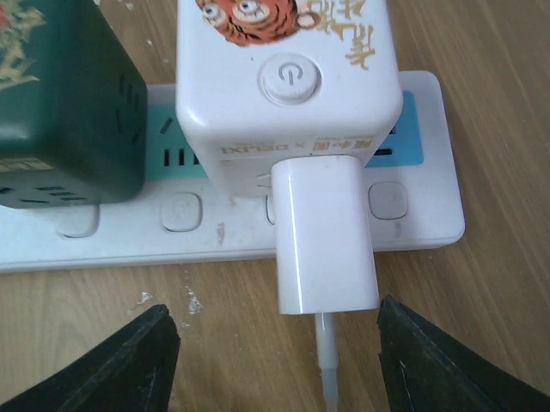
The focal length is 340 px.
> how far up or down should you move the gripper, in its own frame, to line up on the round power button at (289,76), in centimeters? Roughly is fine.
Up 6 cm
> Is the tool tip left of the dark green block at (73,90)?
No
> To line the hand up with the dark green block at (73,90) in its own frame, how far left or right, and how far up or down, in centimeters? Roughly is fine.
Left 5 cm, then up 6 cm
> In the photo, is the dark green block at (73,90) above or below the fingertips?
Above
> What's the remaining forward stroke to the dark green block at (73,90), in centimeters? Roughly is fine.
2 cm
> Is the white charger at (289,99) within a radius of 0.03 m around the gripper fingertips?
No
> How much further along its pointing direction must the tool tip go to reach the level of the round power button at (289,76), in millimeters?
13 mm
